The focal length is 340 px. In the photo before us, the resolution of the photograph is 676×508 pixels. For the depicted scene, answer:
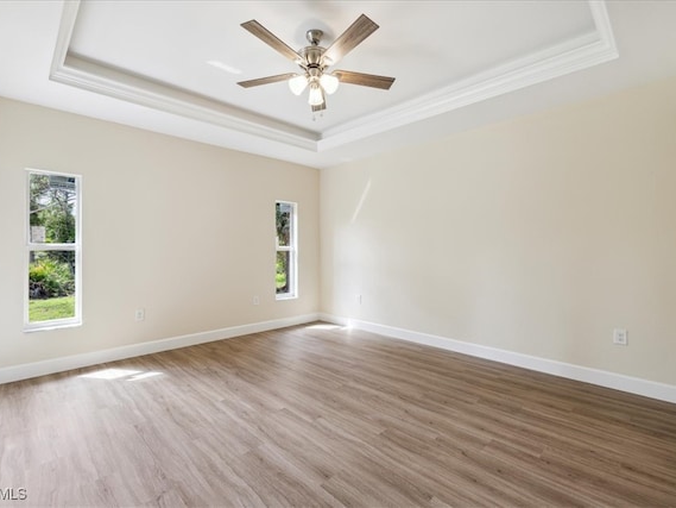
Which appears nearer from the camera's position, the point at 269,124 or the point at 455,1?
the point at 455,1

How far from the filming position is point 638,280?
9.95ft

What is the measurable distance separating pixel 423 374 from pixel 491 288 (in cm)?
129

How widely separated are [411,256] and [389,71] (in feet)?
7.71

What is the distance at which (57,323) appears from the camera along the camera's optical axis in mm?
3344

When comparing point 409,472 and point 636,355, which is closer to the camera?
point 409,472

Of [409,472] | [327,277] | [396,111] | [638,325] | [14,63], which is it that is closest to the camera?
[409,472]

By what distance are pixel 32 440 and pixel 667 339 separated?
481cm

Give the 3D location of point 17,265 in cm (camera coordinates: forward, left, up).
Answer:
(306, 304, -11)

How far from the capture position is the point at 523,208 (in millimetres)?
3664

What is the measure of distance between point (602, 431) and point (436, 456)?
1.26 m

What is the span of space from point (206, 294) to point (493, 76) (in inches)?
160

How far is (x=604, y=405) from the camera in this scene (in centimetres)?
279

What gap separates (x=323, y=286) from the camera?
5.86m

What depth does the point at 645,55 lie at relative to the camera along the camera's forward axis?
2535 millimetres

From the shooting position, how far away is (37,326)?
322cm

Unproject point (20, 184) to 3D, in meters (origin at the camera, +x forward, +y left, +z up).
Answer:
(3.07, 3.01, 0.65)

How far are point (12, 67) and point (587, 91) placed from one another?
477cm

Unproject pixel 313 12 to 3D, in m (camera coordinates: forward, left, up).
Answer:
(2.32, 0.18, 1.67)

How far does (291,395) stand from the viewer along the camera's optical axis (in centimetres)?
290

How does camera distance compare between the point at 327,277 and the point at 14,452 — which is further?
the point at 327,277

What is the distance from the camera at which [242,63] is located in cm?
289

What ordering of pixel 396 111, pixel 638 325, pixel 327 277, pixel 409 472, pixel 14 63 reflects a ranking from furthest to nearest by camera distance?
pixel 327 277 > pixel 396 111 > pixel 638 325 > pixel 14 63 > pixel 409 472
